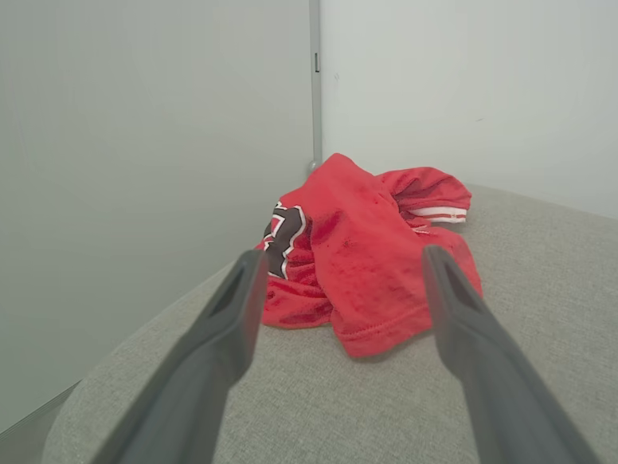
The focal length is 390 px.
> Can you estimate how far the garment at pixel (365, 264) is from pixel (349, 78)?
Close to 63.1 centimetres.
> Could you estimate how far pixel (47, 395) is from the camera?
I'd estimate 57.0 centimetres.
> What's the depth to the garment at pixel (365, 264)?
26.3 centimetres or so.
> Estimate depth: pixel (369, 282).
Looks like 25.9 centimetres.
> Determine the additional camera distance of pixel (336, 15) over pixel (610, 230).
Close to 36.5 centimetres.
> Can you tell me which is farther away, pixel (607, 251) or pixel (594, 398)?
Pixel (607, 251) sits farther back.
